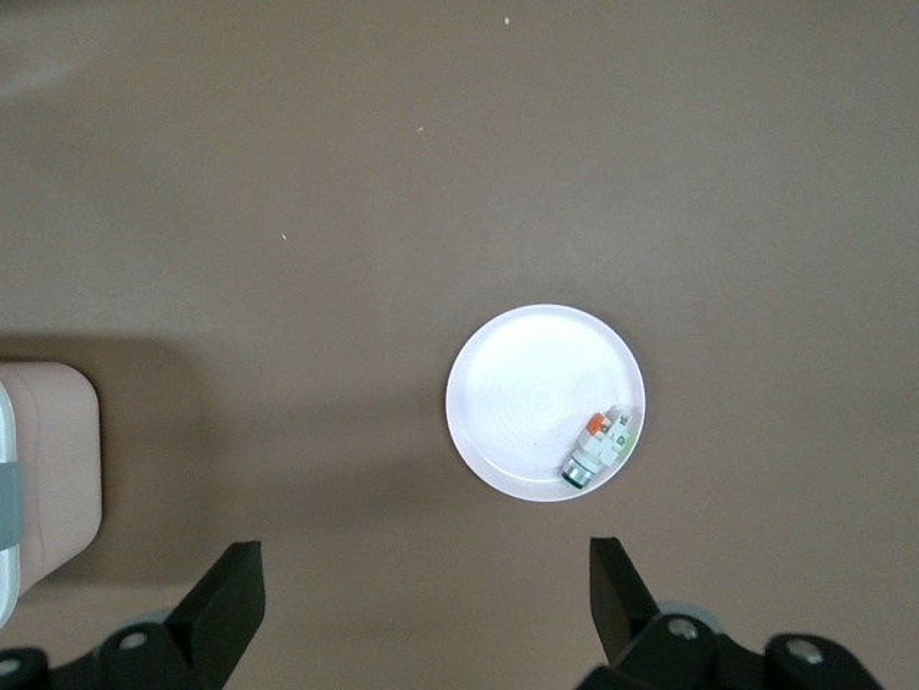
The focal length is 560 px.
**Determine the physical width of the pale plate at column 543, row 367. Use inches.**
7.3 in

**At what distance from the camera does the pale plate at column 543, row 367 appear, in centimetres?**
52.8 cm

